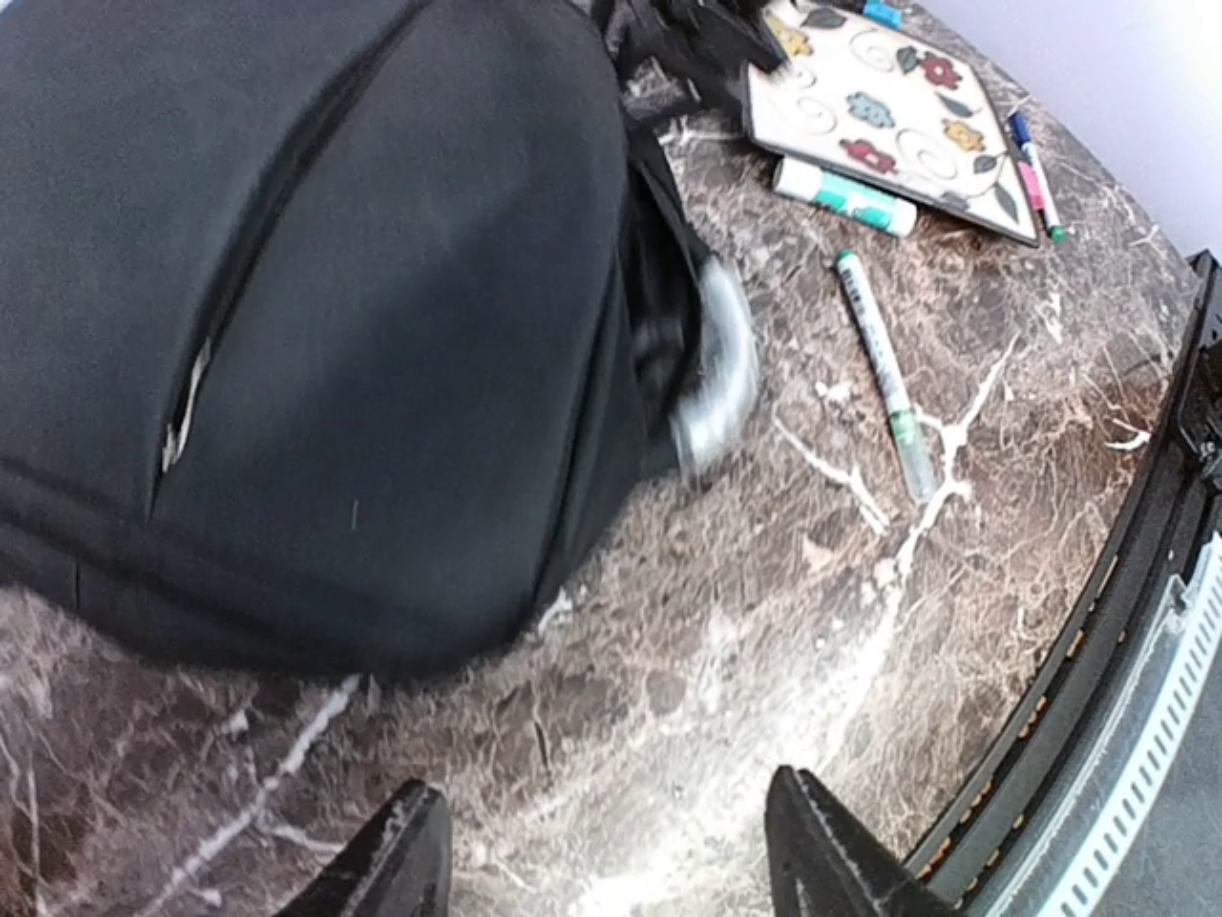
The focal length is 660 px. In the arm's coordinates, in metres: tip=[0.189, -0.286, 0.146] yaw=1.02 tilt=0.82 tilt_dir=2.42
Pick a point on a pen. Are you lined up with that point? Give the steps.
Pen: at (909, 440)
Spot straight below the gripper: (542, 754)
Gap right in the image ≈ 0.164 m
Gap up in the image ≈ 0.127 m
Image right, in the arm's axes = (cos(yaw), sin(yaw)) = (cos(1.02), sin(1.02)) = (0.523, 0.852)
Image up, in the arm's axes = (-sin(yaw), cos(yaw)) = (-0.852, 0.523)
Move = gap right · image right + gap up · image up = 0.164 · (0.523, 0.852) + 0.127 · (-0.852, 0.523) = (-0.022, 0.206) m
Goal = tip + move = (0.189, -0.286) + (-0.022, 0.206) = (0.167, -0.080) m
Distance to move = √((-0.022)² + 0.206²) = 0.207 m
Lined up (within 0.02 m)? 0.207 ≥ 0.02, so no
